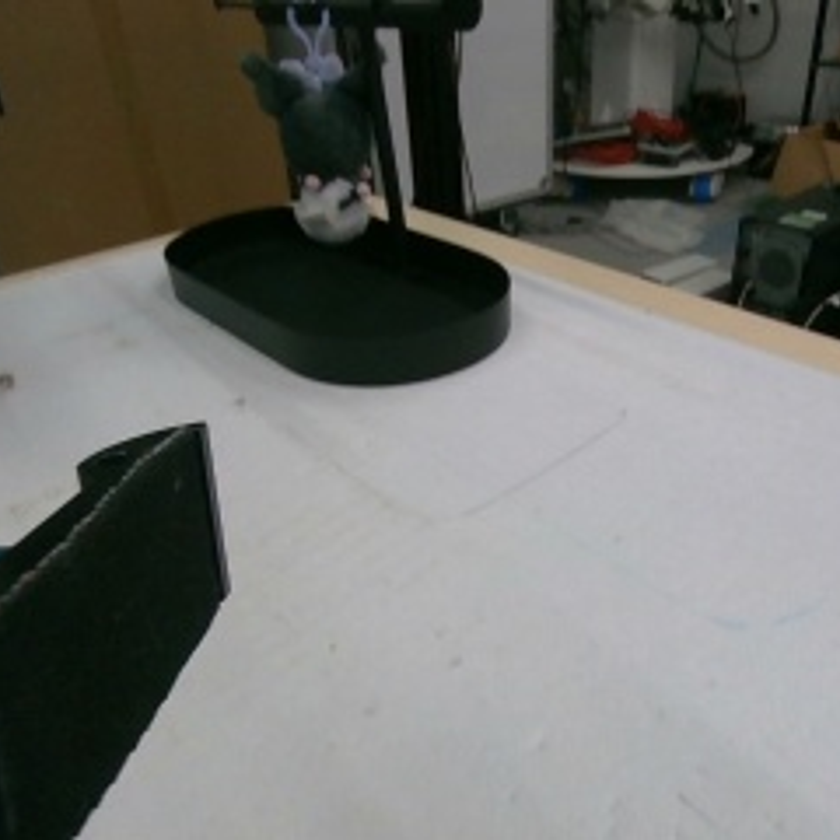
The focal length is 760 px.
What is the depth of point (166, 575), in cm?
7.7
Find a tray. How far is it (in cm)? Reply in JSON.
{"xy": [379, 309], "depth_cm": 51.8}
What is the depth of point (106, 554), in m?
0.067
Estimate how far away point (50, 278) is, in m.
0.593
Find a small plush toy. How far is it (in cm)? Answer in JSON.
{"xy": [313, 96], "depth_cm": 49.8}
